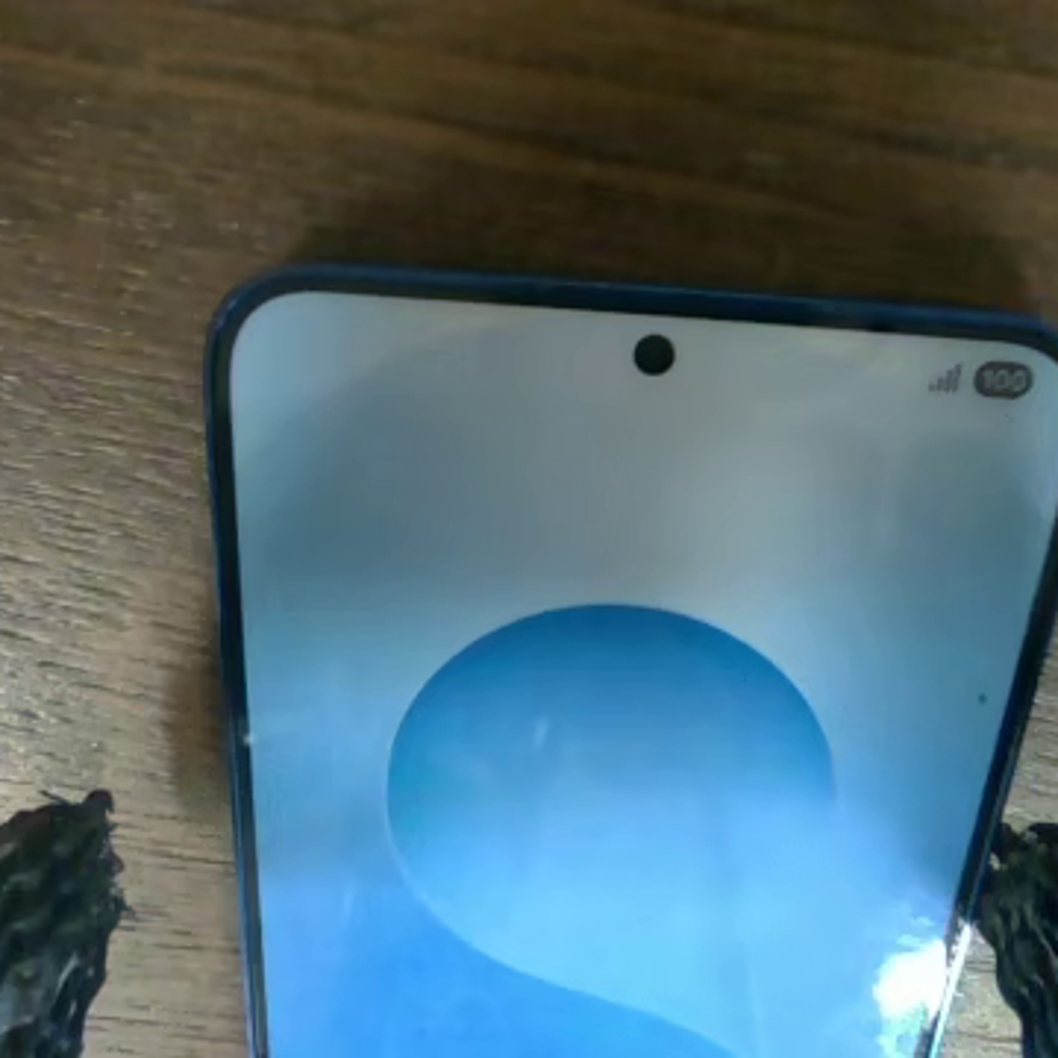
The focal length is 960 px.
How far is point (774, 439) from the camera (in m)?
0.082
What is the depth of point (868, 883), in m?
0.098
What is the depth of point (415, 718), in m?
0.092
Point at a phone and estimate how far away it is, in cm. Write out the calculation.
Position in the image: (648, 527)
Endpoints: (224, 662), (1038, 662)
Size in pixels = 1038 - 224 = 814 px
Actual size ~ 7.7 cm
Depth = focal length * actual size / size in pixels = 960 * 7.7 / 814 = 9.1 cm
